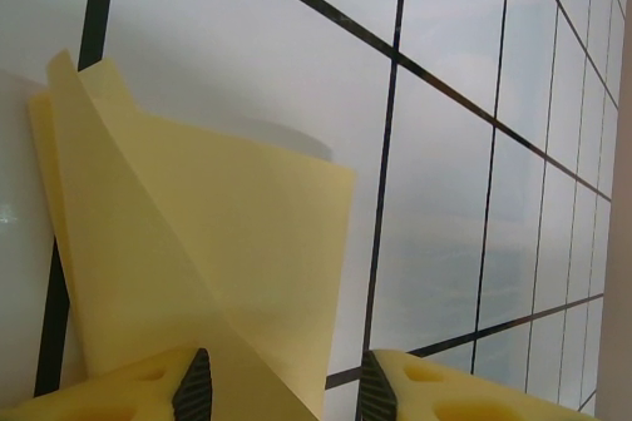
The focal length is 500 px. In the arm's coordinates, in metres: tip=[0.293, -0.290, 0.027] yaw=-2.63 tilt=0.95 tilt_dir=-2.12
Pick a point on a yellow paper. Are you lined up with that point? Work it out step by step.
Yellow paper: at (187, 219)
Where the gripper would land, going straight down: (226, 351)
Gap right in the picture ≈ -0.008 m
Gap up in the picture ≈ 0.027 m
Picture right, in the arm's axes = (cos(yaw), sin(yaw)) = (cos(-2.63), sin(-2.63)) = (-0.872, -0.490)
Picture up, in the arm's axes = (-sin(yaw), cos(yaw)) = (0.490, -0.872)
Move = gap right × picture right + gap up × picture up = -0.008 × (-0.872, -0.490) + 0.027 × (0.490, -0.872) = (0.020, -0.020) m
Goal = tip + move = (0.293, -0.290) + (0.020, -0.020) = (0.313, -0.310) m
Distance to move = √(0.020² + (-0.020)²) = 0.028 m
Lined up (within 0.02 m)? 0.028 ≥ 0.02, so no
